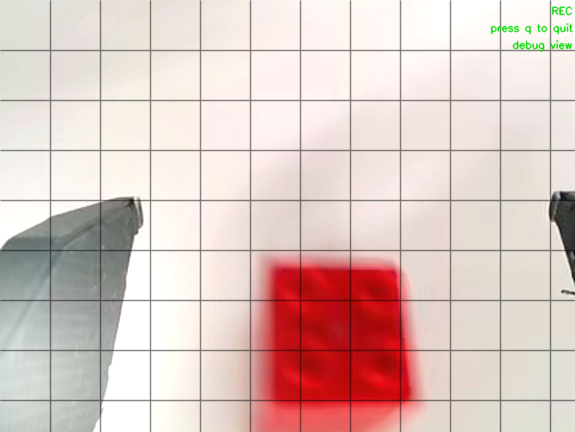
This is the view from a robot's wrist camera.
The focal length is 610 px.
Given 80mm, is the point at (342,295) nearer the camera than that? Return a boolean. false
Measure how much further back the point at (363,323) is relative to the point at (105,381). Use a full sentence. From the camera, the point at (363,323) is more distant than the point at (105,381) by 43mm.
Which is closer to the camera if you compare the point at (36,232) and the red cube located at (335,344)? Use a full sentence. The point at (36,232) and the red cube located at (335,344) differ in depth, and the closer of them is the point at (36,232).
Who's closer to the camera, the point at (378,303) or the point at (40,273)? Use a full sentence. In this photo, of the point at (378,303) and the point at (40,273), the one closer to the camera is the point at (40,273).
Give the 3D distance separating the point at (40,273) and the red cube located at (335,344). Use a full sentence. The real-world distance between the point at (40,273) and the red cube located at (335,344) is approximately 74mm.
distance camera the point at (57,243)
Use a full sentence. The distance between the lens and the point at (57,243) is 76mm.
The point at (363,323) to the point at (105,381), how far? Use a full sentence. The Euclidean distance from the point at (363,323) to the point at (105,381) measures 60mm.
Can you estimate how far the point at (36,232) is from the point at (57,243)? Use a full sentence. The distance from the point at (57,243) to the point at (36,232) is 6mm.
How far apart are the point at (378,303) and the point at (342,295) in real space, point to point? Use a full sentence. As the crow flies, the point at (378,303) to the point at (342,295) is 8mm.
